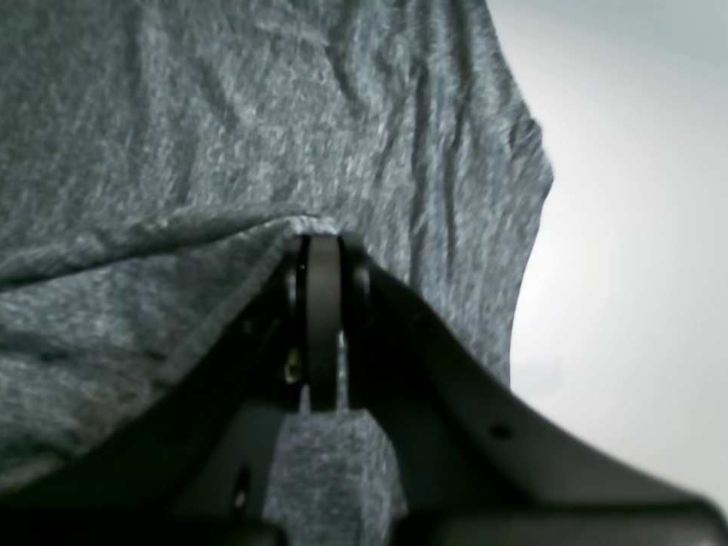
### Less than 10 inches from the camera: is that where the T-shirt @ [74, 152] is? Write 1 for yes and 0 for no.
1

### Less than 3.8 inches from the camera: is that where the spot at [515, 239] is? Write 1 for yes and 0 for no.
0

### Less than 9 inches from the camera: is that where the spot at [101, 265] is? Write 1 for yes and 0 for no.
1

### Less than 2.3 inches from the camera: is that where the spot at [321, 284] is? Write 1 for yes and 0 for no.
0

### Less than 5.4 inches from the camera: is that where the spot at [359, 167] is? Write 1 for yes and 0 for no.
0

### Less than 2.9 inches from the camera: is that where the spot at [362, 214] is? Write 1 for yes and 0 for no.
0

